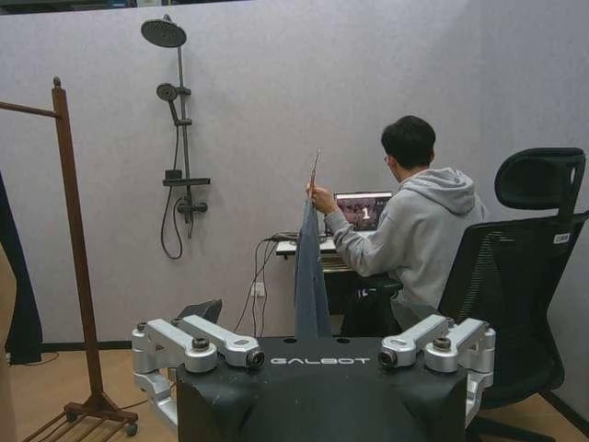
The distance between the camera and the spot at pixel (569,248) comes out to 3.5 ft.
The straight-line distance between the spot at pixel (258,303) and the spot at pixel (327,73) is 5.0 ft.
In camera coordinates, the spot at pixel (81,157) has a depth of 7.6 ft.
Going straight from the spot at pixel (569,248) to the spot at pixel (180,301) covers 6.8 ft.
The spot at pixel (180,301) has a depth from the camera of 7.8 ft.
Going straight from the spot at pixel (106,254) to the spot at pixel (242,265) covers 3.0 ft.
